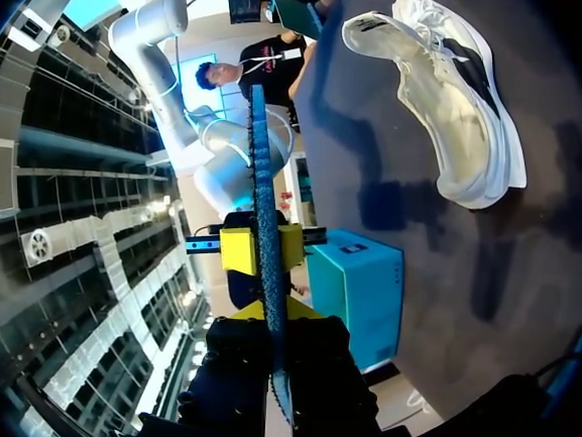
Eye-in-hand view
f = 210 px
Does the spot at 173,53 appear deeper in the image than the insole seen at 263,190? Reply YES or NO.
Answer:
YES
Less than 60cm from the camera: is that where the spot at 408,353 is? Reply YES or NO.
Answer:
YES
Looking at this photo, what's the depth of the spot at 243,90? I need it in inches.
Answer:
About 47.7in from the camera.
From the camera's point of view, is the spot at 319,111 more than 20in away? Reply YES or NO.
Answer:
YES
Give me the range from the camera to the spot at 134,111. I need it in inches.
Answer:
Roughly 160.8in.
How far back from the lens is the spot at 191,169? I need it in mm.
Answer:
Around 2082mm.
